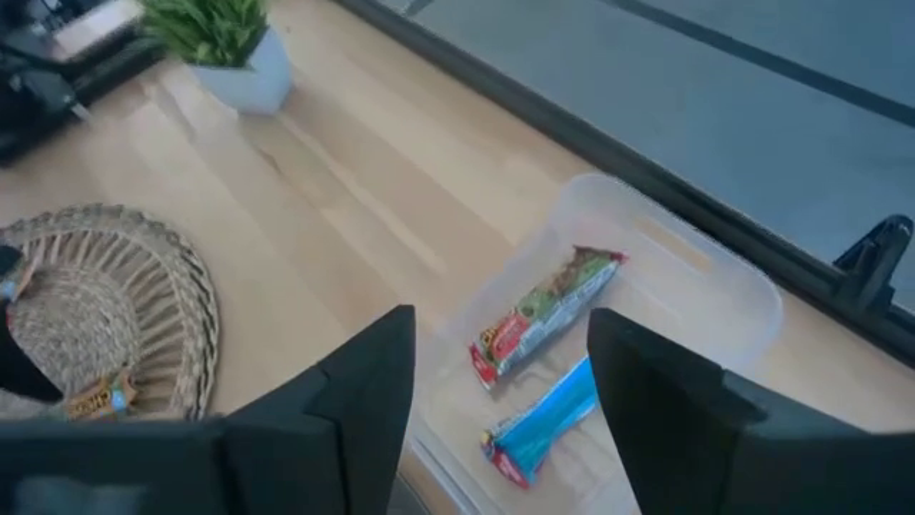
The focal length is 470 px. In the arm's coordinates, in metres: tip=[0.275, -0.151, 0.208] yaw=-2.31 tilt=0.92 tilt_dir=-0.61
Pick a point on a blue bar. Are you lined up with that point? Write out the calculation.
Blue bar: pixel (543, 421)
Going straight down, the gripper lands at: (529, 464)
Error right in the image ≈ 0.012 m
Error up in the image ≈ 0.024 m
Image right, in the arm's axes = (cos(yaw), sin(yaw)) = (cos(-2.31), sin(-2.31)) = (-0.674, -0.739)
Image up, in the arm's axes = (-sin(yaw), cos(yaw)) = (0.739, -0.674)
Move = error right × image right + error up × image up = 0.012 × (-0.674, -0.739) + 0.024 × (0.739, -0.674) = (0.010, -0.025) m
Goal = tip + move = (0.275, -0.151) + (0.010, -0.025) = (0.285, -0.176) m
Distance to move = √(0.010² + (-0.025)²) = 0.027 m
Lined up (within 0.02 m)? 0.027 ≥ 0.02, so no
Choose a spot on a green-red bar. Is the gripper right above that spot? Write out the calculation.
Green-red bar: pixel (551, 315)
Going straight down, the gripper lands at: (529, 464)
Error right in the image ≈ 0.022 m
Error up in the image ≈ 0.088 m
Image right, in the arm's axes = (cos(yaw), sin(yaw)) = (cos(-2.31), sin(-2.31)) = (-0.674, -0.739)
Image up, in the arm's axes = (-sin(yaw), cos(yaw)) = (0.739, -0.674)
Move = error right × image right + error up × image up = 0.022 × (-0.674, -0.739) + 0.088 × (0.739, -0.674) = (0.050, -0.076) m
Goal = tip + move = (0.275, -0.151) + (0.050, -0.076) = (0.325, -0.227) m
Distance to move = √(0.050² + (-0.076)²) = 0.091 m
Lined up (within 0.02 m)? 0.091 ≥ 0.02, so no
